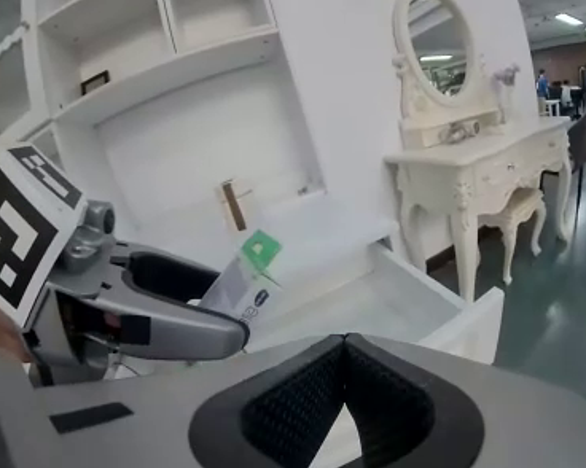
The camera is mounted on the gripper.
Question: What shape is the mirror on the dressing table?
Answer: The mirror is oval.

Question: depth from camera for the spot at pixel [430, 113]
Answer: 91.1cm

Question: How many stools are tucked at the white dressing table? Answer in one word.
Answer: One

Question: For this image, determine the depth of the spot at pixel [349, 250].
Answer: 40.6cm

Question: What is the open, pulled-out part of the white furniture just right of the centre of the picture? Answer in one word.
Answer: Drawer

